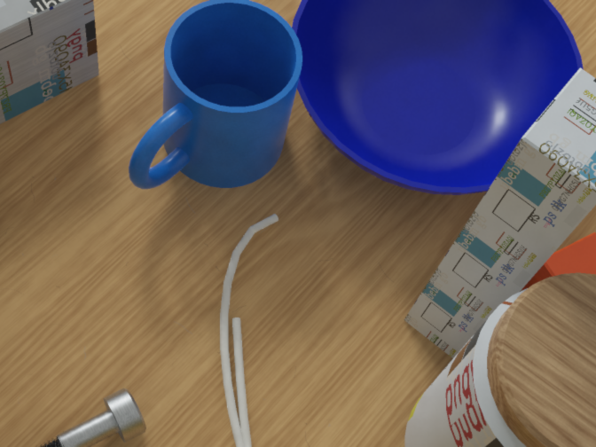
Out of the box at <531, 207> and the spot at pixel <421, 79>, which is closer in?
The box at <531, 207>
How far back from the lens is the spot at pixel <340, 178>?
Approx. 55.1 centimetres
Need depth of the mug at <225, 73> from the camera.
Approx. 55.3 centimetres
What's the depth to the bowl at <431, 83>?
Approx. 58.1 centimetres
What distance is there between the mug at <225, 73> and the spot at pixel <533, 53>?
Approx. 17.3 centimetres
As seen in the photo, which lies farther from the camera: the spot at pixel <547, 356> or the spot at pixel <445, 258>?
The spot at pixel <445, 258>
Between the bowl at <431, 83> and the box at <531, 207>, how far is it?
Approx. 21.4 centimetres
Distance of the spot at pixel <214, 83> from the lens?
Approx. 56.1 centimetres
